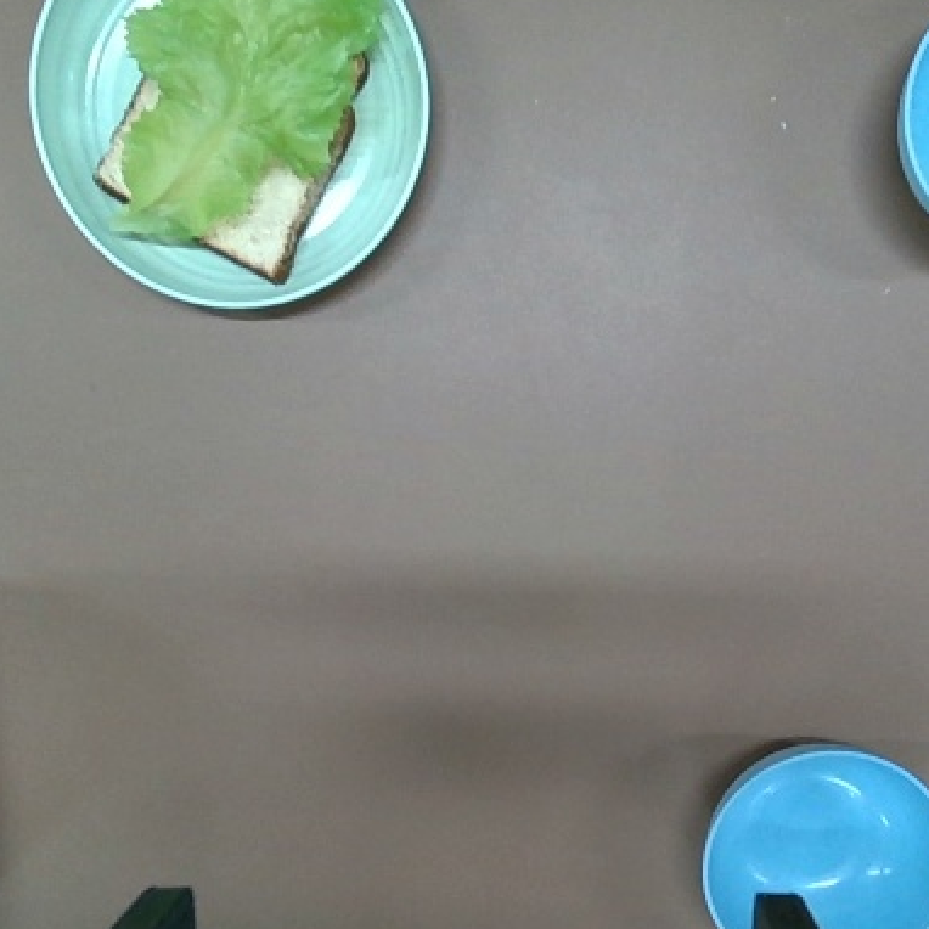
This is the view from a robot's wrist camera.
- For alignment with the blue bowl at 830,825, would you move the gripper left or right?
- Right!
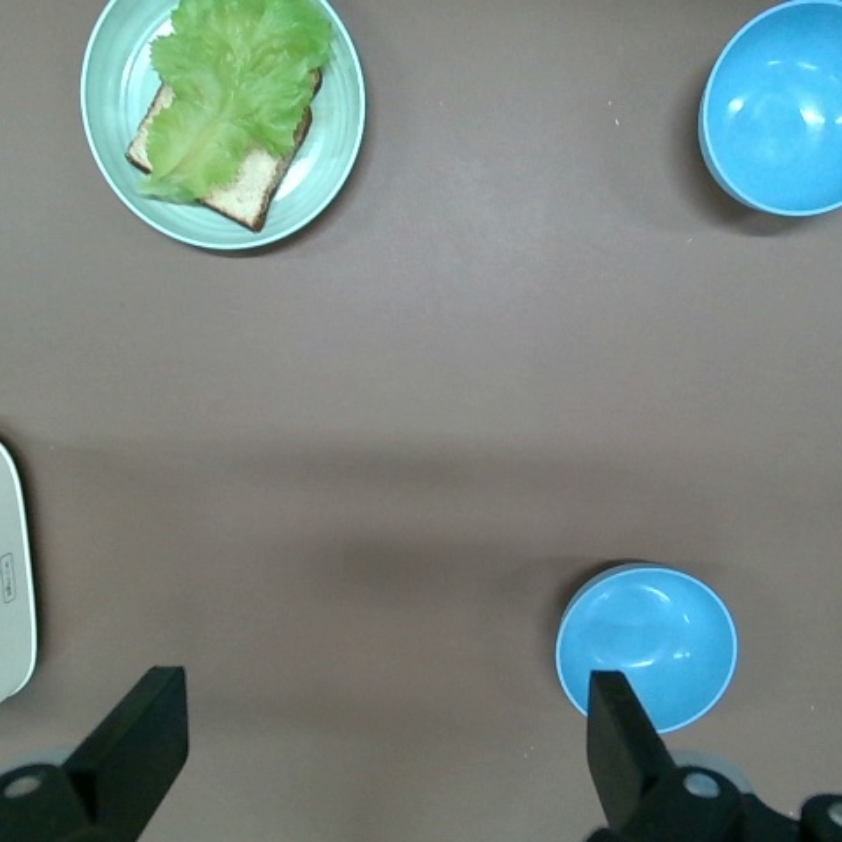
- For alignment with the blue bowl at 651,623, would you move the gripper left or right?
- Right!
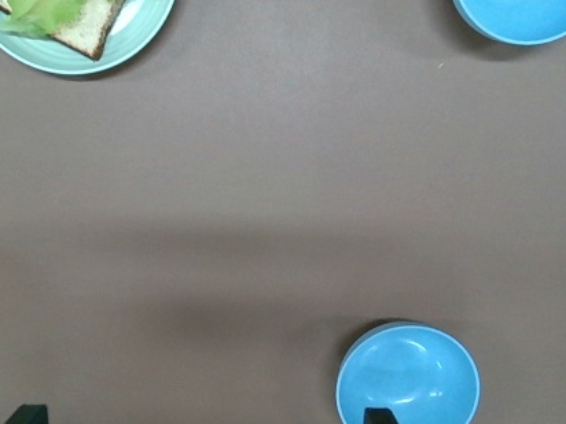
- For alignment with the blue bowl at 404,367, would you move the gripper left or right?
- Right!
